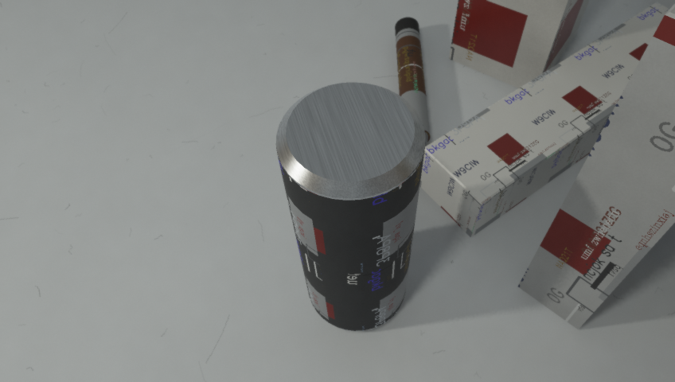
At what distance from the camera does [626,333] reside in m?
0.283

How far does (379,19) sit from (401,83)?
0.279 feet

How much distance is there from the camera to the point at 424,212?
0.329 m

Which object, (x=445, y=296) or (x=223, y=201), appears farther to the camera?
(x=223, y=201)

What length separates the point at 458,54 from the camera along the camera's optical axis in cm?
39.0

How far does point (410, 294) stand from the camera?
0.300 meters

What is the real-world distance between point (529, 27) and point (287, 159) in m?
0.221

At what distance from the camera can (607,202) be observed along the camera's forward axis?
0.211m

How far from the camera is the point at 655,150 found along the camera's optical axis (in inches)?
7.12

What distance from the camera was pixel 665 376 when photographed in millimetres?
270

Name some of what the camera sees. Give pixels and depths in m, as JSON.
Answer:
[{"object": "box", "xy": [534, 129], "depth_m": 0.313}, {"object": "can", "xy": [353, 197], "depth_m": 0.181}]

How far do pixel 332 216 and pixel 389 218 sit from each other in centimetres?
2.1

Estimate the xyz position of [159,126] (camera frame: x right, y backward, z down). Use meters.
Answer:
(-0.121, -0.376, -0.044)

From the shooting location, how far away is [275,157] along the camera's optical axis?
1.170 ft

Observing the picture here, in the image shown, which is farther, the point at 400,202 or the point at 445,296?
the point at 445,296

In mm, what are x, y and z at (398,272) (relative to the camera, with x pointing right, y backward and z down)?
(27, -246, 36)

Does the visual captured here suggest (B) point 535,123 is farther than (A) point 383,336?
Yes

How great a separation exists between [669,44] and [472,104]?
22.0cm
